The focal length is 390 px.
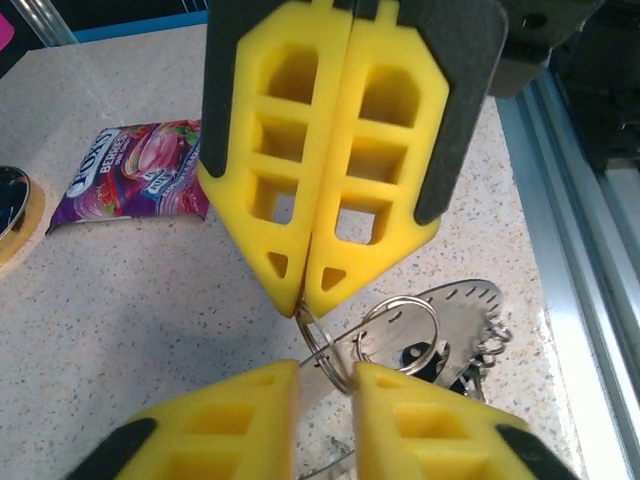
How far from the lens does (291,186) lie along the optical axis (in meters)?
0.081

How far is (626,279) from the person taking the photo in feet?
0.788

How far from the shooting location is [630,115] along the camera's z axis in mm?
308

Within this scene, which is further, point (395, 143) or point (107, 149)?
point (107, 149)

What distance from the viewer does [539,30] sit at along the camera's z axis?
0.094 metres

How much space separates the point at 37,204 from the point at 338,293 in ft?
1.374

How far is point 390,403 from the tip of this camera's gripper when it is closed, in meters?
0.026

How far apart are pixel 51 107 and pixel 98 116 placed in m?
0.097

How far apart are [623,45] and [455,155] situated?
1.062ft

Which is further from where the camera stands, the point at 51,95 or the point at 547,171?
the point at 51,95

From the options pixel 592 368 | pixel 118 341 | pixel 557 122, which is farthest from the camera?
pixel 557 122

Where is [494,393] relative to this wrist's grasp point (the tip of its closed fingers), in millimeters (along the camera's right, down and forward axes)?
(97, 52, 124)

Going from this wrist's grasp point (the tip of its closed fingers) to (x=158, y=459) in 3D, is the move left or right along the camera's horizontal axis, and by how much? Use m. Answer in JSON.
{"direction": "left", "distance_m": 0.024}

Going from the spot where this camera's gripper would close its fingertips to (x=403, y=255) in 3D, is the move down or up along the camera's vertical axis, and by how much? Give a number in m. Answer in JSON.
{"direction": "up", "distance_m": 0.031}

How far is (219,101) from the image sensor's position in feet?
0.242

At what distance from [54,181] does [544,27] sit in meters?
0.471

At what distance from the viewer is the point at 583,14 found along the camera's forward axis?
0.284 feet

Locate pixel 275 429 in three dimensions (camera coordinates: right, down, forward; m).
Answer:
(-0.007, 0.031, 0.063)

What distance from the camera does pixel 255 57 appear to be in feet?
0.231

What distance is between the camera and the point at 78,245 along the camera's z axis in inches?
13.83

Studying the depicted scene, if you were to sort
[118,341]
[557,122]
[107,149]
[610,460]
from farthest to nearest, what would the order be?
1. [107,149]
2. [557,122]
3. [118,341]
4. [610,460]

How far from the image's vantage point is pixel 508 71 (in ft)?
0.351

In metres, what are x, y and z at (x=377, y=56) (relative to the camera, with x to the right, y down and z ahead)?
(0.010, -0.032, 0.068)

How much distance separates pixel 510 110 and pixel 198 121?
0.302 metres

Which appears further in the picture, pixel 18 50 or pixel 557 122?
pixel 18 50

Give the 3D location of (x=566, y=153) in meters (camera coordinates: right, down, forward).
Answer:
(0.199, -0.069, 0.312)

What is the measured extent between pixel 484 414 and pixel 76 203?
1.247 ft
